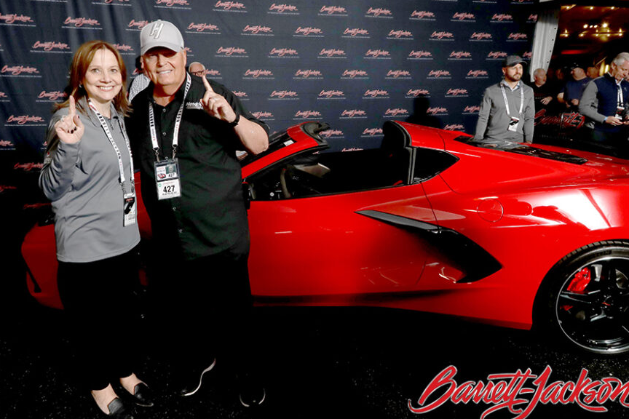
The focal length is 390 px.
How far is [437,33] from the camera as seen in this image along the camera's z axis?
5673 millimetres

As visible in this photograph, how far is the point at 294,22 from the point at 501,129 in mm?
3038

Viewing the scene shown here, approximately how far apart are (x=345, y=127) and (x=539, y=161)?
3835 mm

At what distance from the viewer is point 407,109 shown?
586cm

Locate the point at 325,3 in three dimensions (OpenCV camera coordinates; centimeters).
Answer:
(14, -274, 518)

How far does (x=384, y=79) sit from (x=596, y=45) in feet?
32.6

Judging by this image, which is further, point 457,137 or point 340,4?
point 340,4

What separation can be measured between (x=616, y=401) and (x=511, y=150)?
51.8 inches

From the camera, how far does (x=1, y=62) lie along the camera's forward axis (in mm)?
4397

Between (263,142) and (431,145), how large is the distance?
1.02m

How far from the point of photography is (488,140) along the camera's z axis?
232 cm

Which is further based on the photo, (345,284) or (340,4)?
(340,4)

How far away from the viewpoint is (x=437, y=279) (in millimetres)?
2026

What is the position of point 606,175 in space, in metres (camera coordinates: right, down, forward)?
(1.48, -0.17, 1.95)

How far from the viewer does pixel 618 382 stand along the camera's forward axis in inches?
74.4

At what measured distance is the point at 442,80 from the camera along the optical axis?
5.88 meters

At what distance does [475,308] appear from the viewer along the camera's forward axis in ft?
6.65

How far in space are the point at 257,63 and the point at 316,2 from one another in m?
1.12

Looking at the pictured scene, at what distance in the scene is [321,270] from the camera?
2.08 m

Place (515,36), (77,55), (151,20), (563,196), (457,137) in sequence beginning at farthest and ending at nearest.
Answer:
(515,36) → (151,20) → (457,137) → (563,196) → (77,55)

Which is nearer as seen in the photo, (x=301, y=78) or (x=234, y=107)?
(x=234, y=107)

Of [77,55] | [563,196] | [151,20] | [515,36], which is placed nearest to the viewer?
[77,55]

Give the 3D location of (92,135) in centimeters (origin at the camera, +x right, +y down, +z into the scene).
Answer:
(-81, -27, 144)
